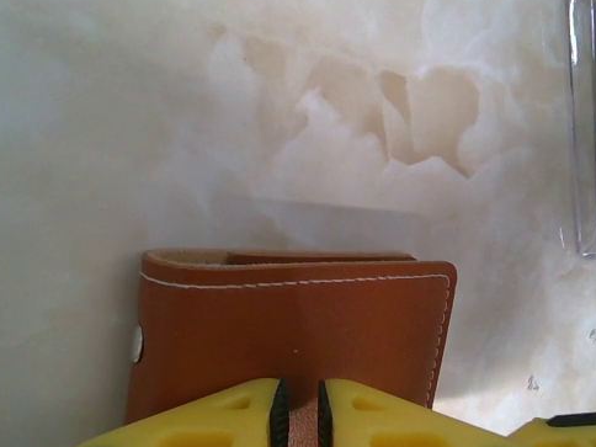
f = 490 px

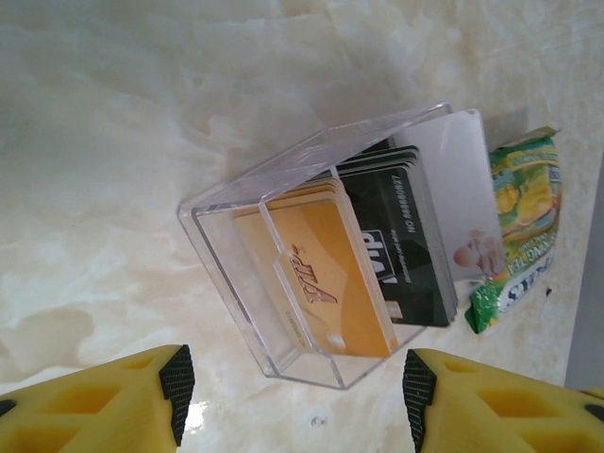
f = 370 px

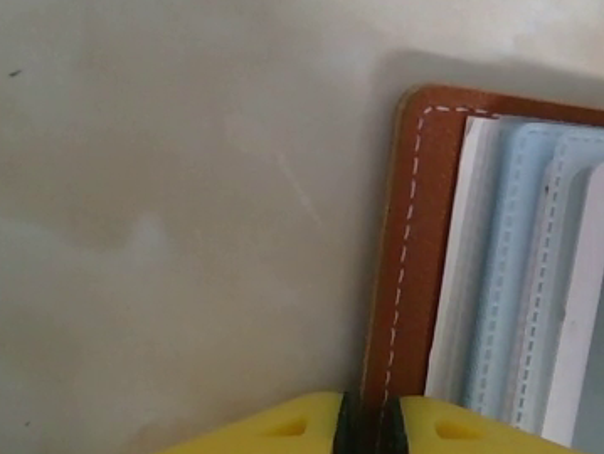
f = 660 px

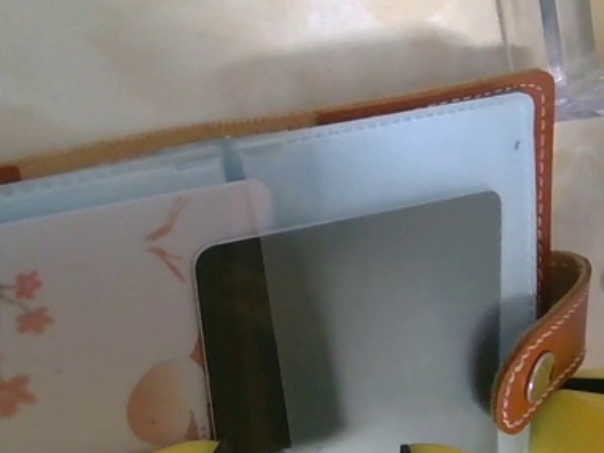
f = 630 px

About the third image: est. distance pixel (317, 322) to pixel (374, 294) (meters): 0.009
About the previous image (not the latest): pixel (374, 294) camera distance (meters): 0.092
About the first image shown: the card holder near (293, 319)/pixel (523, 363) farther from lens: pixel (523, 363)
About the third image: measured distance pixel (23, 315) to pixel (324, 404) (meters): 0.038
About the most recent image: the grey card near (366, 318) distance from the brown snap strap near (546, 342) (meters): 0.035
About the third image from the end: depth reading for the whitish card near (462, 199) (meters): 0.176
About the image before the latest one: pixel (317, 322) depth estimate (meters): 0.094
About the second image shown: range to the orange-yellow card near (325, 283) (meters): 0.166
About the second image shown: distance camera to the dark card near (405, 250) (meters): 0.167
